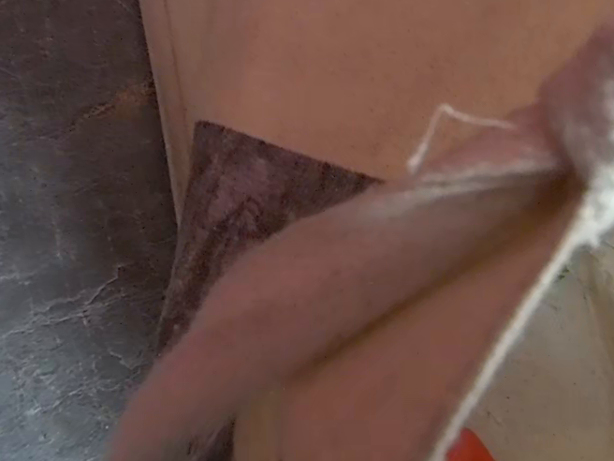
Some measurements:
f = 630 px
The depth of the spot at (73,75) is 27.5 cm.
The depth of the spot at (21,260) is 26.5 cm.
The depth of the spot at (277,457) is 9.4 cm.
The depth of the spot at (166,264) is 29.5 cm.
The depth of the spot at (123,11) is 28.6 cm.
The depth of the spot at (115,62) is 28.4 cm.
